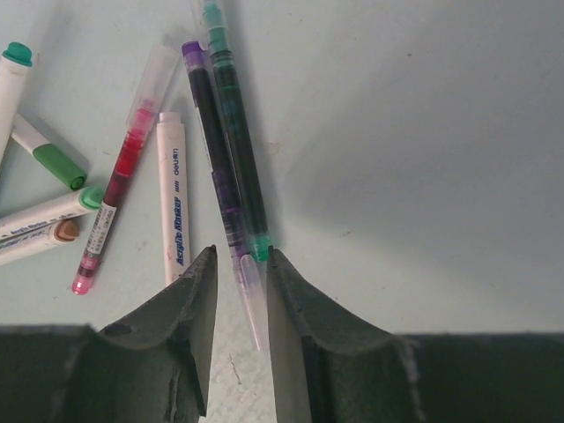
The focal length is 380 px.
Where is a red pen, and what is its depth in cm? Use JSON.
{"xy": [163, 57], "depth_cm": 17.6}
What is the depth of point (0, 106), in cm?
19.4
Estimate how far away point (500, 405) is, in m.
0.03
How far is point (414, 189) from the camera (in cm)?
14.6
